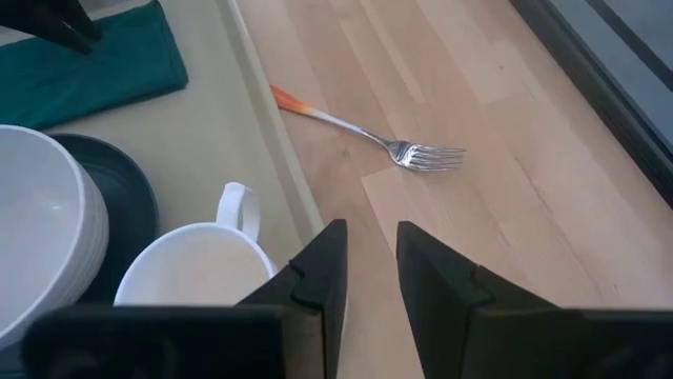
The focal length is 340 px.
Robot, how far are your fingertips from the bowl located at (53, 205)? 28.9 cm from the fingertips.
from the fingertips, is the mug located at (204, 266) under 8 cm away
Yes or no? no
Specify the displacement of the fingertips to the green napkin located at (61, 84), resolved along the gripper's left-right, up-down and forward-back axes. Approximately 28.8 cm left, 3.5 cm up and 25.8 cm forward.
